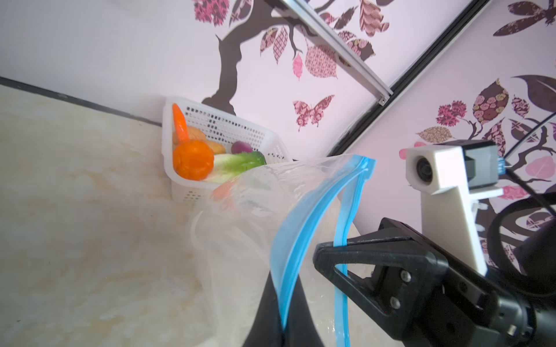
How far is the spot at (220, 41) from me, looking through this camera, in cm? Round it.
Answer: 49 centimeters
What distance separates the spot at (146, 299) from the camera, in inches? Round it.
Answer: 11 inches
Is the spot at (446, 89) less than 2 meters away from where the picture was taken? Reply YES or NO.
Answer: YES
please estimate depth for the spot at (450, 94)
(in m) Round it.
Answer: 0.67 meters
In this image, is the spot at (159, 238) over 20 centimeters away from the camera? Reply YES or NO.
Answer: YES
